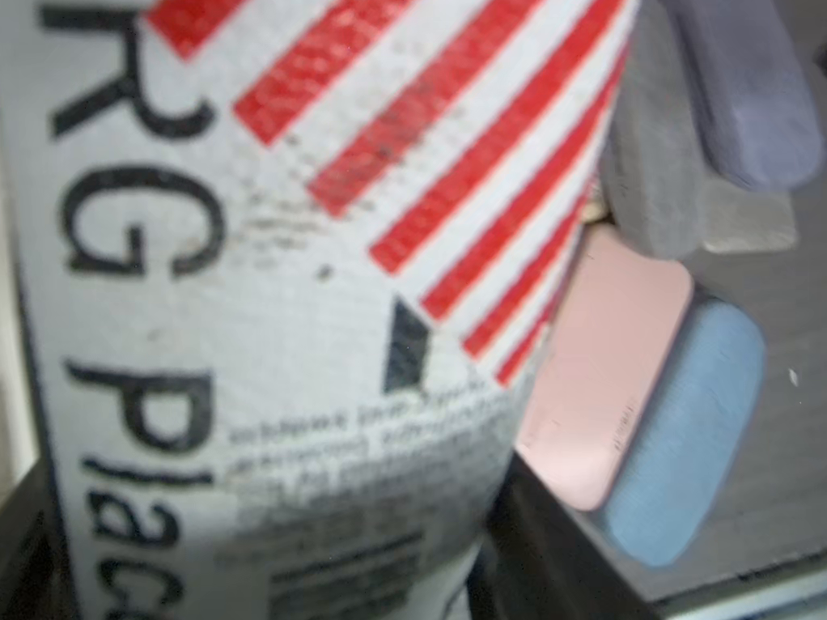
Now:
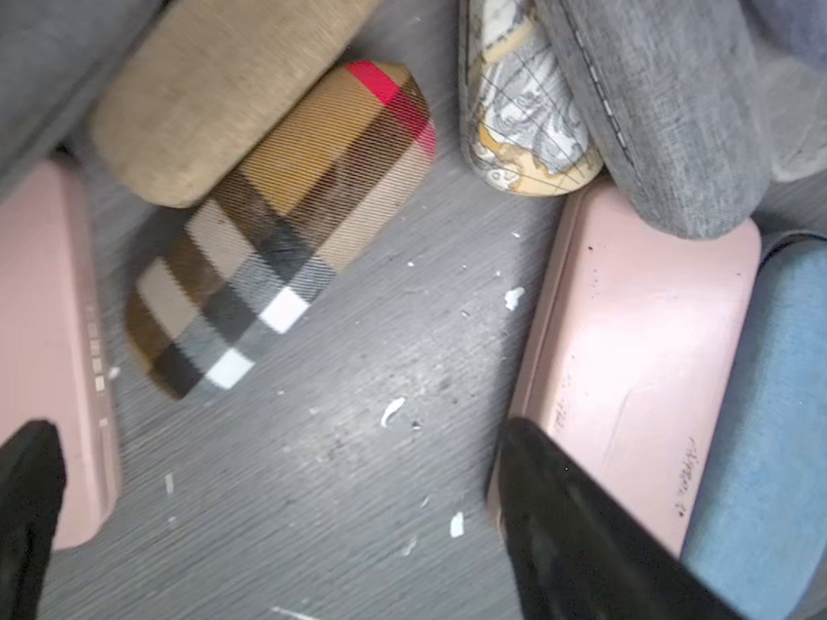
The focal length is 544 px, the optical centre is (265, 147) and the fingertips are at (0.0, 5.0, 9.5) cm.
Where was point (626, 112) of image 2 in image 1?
[630, 164]
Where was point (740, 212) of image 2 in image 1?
[681, 248]
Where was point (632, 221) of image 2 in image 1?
[618, 246]
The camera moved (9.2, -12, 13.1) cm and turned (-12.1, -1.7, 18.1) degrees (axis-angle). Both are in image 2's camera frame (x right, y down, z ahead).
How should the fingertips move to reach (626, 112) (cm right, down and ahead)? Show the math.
Same point in image 1: (630, 164)
Lens distortion: small
Corrected for the turn = (630, 164) rotated by (12.1, 1.7, -18.1) degrees = (636, -76)
Disparity in y = -76 − 112 = -188 px
Pixels from centre = -76 − 147 = -223 px
Depth = (focal length × move down − pixels from centre × move ahead) ÷ disparity = (544 × (-12) − (-223) × 13.1) ÷ (-188) = (-6528 − (-2921.3)) ÷ (-188) = -3606.7 ÷ (-188) = 19.2 cm
Right of the camera = (x − centre x) × depth ÷ focal length = (626 − 265) × 19.2 ÷ 544 = 12.7 cm
Down from the camera = (y − centre y) × depth ÷ focal length = (112 − 147) × 19.2 ÷ 544 = -1.2 cm
Offset = (right, down, depth) − fingertips = (12.7, -1.2, 19.2) − (0.0, 5.0, 9.5) = (12.7, -6.2, 9.7) cm
If I closed now, would that point be between the fingertips? no
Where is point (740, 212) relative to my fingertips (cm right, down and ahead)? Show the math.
Same point in image 1: (681, 248)
Lens distortion: small
Corrected for the turn = (681, 248) rotated by (12.1, 1.7, -18.1) degrees = (704, -6)
Disparity in y = -6 − 212 = -218 px
Pixels from centre = -6 − 147 = -153 px
Depth = (focal length × move down − pixels from centre × move ahead) ÷ disparity = (544 × (-12) − (-153) × 13.1) ÷ (-218) = (-6528 − (-2004.3)) ÷ (-218) = -4523.7 ÷ (-218) = 20.8 cm
Right of the camera ≈ 18.1 cm
Down from the camera ≈ 2.3 cm
Offset = (right, down, depth) − fingertips = (18.1, 2.3, 20.8) − (0.0, 5.0, 9.5) = (18.1, -2.7, 11.3) cm
If I closed now, would that point be between the fingertips? no
